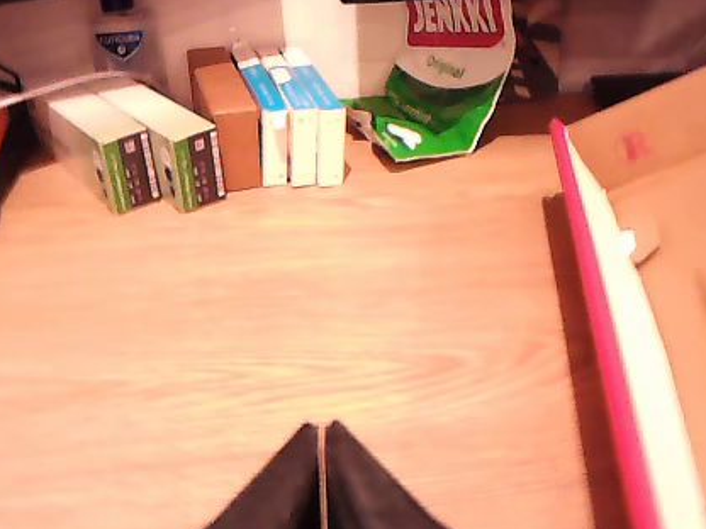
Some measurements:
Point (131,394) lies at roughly 33.3 cm from the camera.
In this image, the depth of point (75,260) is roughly 43.5 cm.
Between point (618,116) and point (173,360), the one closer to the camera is point (173,360).
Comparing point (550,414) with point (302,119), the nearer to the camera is point (550,414).
